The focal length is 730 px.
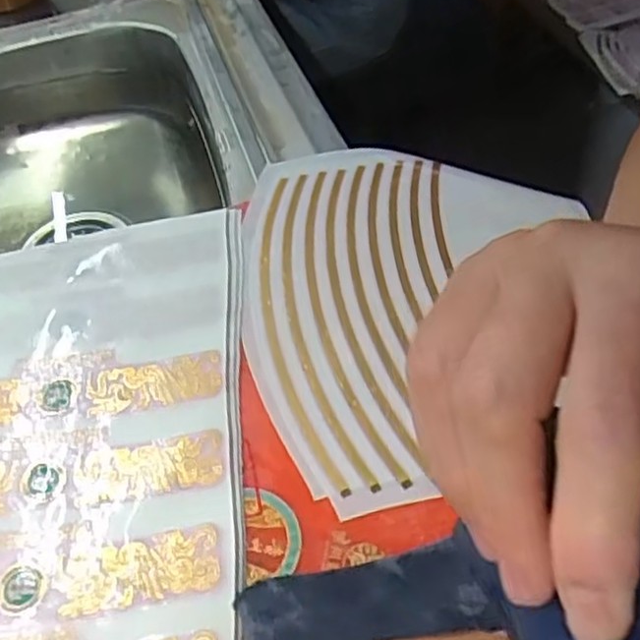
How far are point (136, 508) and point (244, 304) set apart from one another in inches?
5.12

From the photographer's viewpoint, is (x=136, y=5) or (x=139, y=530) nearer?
(x=139, y=530)

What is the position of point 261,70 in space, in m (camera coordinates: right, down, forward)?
(-0.050, -0.214, 0.608)

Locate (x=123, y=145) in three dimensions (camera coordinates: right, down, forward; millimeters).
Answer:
(-195, -172, 698)

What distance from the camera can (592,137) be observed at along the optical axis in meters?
1.47

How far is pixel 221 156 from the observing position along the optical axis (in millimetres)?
538

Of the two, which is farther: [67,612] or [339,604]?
[67,612]

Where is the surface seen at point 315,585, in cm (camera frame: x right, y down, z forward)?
(-0.3, 10.1, 28.6)

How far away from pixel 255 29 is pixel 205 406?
43.6 centimetres

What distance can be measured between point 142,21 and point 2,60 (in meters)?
0.15

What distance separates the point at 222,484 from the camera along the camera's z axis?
13.26 inches

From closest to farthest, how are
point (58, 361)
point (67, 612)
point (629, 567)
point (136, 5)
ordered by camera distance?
point (629, 567) → point (67, 612) → point (58, 361) → point (136, 5)

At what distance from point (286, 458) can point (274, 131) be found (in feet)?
0.95

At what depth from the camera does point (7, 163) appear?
2.270ft

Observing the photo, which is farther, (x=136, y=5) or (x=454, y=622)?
(x=136, y=5)

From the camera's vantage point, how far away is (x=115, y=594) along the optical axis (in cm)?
31.1

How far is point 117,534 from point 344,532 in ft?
0.33

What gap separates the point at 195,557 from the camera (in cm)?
31.9

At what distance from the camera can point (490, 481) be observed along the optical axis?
0.577 ft

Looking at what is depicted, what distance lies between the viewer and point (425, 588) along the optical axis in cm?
27.6

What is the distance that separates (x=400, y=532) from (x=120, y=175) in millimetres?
467

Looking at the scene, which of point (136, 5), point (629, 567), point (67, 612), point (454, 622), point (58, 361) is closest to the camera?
point (629, 567)

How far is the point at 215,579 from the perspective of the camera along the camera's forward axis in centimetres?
31.2
